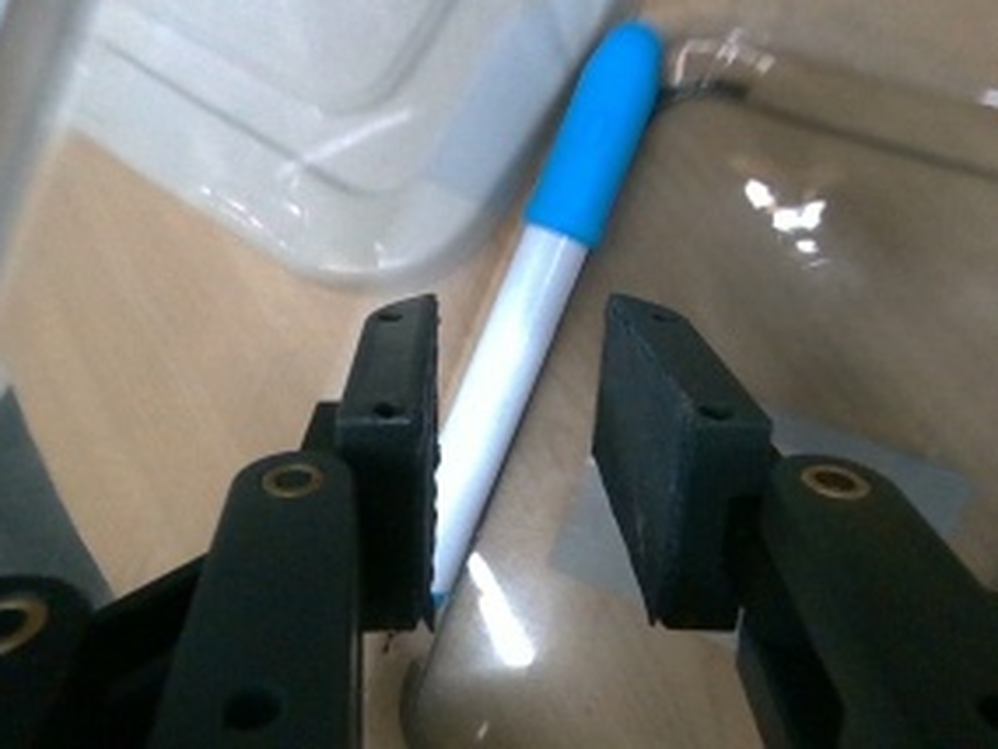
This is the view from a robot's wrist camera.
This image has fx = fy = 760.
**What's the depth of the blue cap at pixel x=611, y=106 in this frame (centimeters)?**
15.9 cm

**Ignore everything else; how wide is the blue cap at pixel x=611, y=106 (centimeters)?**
1.6 cm

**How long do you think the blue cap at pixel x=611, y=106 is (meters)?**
0.047 m

